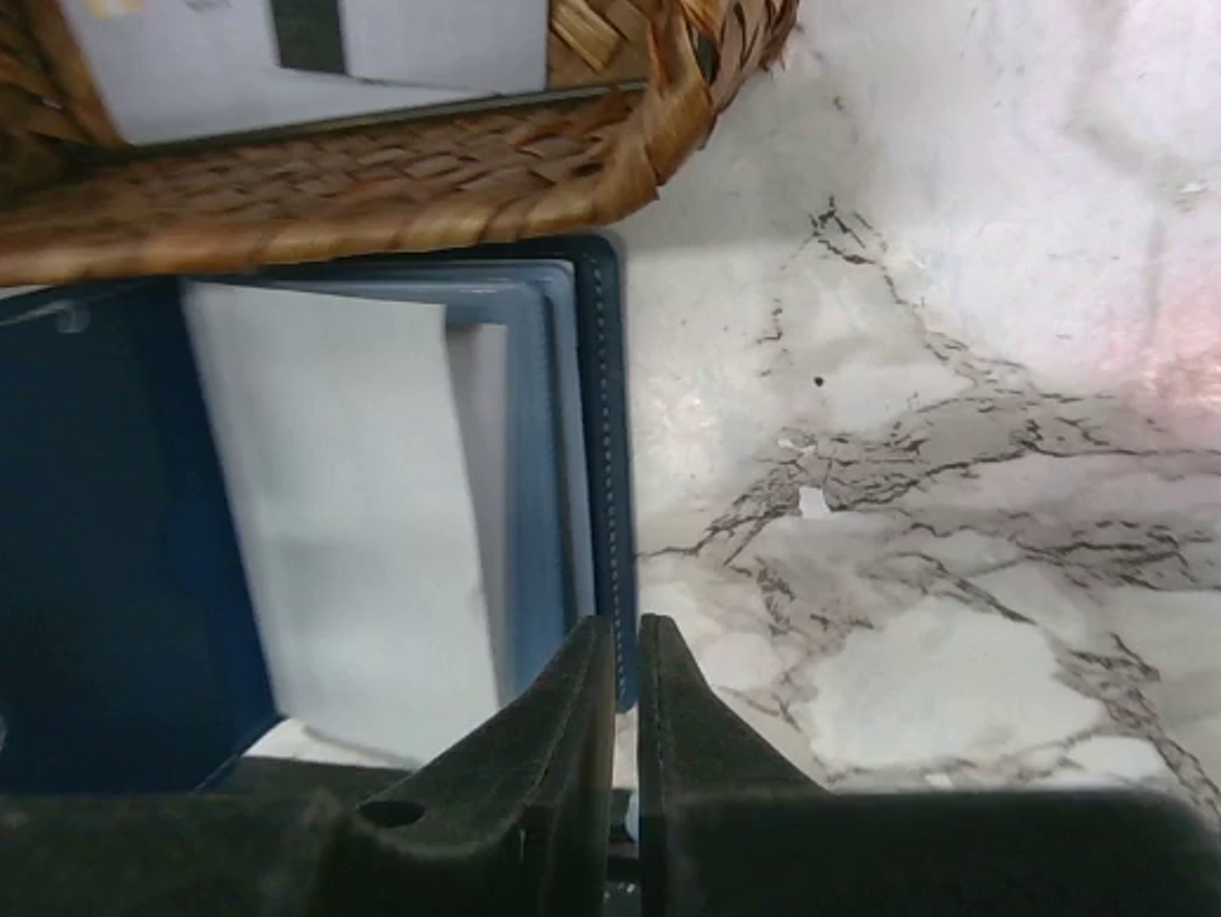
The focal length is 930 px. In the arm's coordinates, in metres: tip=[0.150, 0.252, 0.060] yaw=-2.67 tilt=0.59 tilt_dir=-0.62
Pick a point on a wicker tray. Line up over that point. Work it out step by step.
Wicker tray: pixel (27, 192)
Spot straight below the gripper: (699, 535)
Offset right in the image ≈ -0.128 m
Offset up in the image ≈ 0.069 m
Image right, in the arm's axes = (cos(yaw), sin(yaw)) = (cos(-2.67), sin(-2.67)) = (-0.891, -0.454)
Image up, in the arm's axes = (-sin(yaw), cos(yaw)) = (0.454, -0.891)
Move = offset right × image right + offset up × image up = -0.128 × (-0.891, -0.454) + 0.069 × (0.454, -0.891) = (0.145, -0.003) m
New position = tip + move = (0.150, 0.252) + (0.145, -0.003) = (0.295, 0.249) m
Distance to move = √(0.145² + (-0.003)²) = 0.145 m
Already lined up (within 0.02 m)? 0.145 ≥ 0.02, so no
